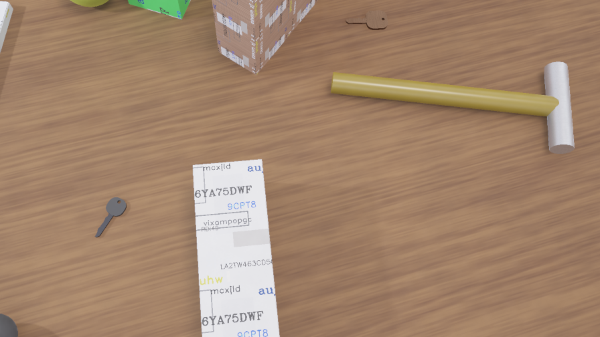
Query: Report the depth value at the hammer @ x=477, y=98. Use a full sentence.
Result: The hammer @ x=477, y=98 appears at a camera distance of 71.6 centimetres.
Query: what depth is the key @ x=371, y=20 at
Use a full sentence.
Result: The camera is separated from the key @ x=371, y=20 by 77.4 centimetres.
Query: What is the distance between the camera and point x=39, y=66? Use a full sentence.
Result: The distance between the camera and point x=39, y=66 comes out to 72.8 centimetres.
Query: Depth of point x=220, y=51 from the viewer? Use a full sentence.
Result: From where the picture was taken, point x=220, y=51 is about 74.4 centimetres away.
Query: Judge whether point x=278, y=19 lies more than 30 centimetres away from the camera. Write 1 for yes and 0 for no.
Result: 1
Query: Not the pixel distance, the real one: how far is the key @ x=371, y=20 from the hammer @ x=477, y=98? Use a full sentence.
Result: Measured point to point, the key @ x=371, y=20 and the hammer @ x=477, y=98 are 16.8 centimetres apart.
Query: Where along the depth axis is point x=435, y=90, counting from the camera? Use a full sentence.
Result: Looking through the camera, point x=435, y=90 is about 71.5 centimetres away.
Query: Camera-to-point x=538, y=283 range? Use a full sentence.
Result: The distance between the camera and point x=538, y=283 comes out to 66.2 centimetres.
